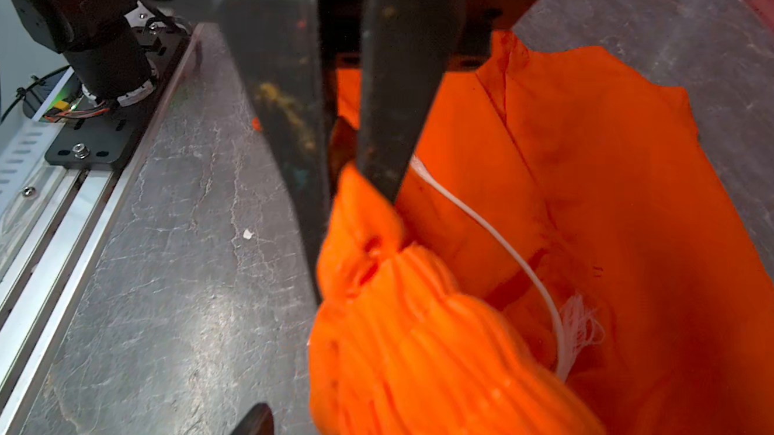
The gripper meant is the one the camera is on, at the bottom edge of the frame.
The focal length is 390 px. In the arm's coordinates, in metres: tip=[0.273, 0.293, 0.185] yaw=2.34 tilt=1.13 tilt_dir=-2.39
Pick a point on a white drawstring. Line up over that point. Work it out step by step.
White drawstring: pixel (515, 254)
Going straight down, the gripper lands at: (380, 430)
Offset right in the image ~ 0.112 m
Offset up in the image ~ 0.141 m
Image right, in the arm's axes = (cos(yaw), sin(yaw)) = (cos(2.34), sin(2.34)) = (-0.696, 0.718)
Image up, in the arm's axes = (-sin(yaw), cos(yaw)) = (-0.718, -0.696)
Move = offset right * image right + offset up * image up = 0.112 * (-0.696, 0.718) + 0.141 * (-0.718, -0.696) = (-0.179, -0.018) m
Target = tip + move = (0.273, 0.293) + (-0.179, -0.018) = (0.094, 0.275) m
Distance to move = sqrt((-0.179)**2 + (-0.018)**2) = 0.180 m
Lined up already (within 0.02 m)? 0.180 >= 0.02, so no
